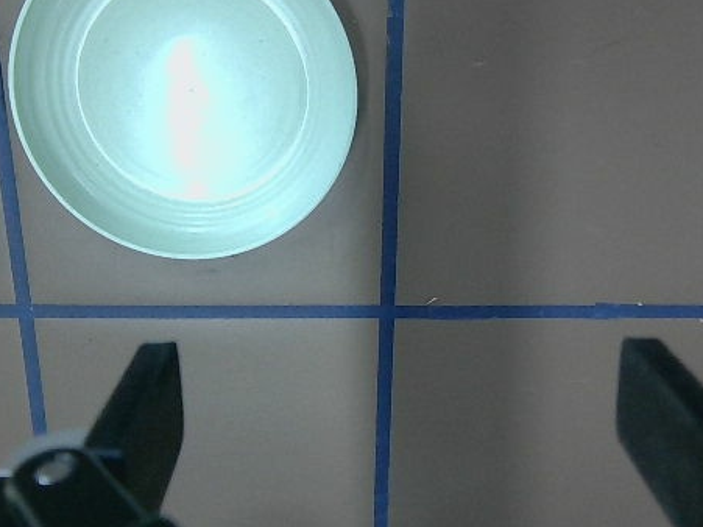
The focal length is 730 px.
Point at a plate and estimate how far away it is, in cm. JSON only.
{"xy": [183, 83], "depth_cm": 43.3}
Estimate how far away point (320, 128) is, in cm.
43.4
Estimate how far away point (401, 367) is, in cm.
49.6
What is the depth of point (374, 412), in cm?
50.7
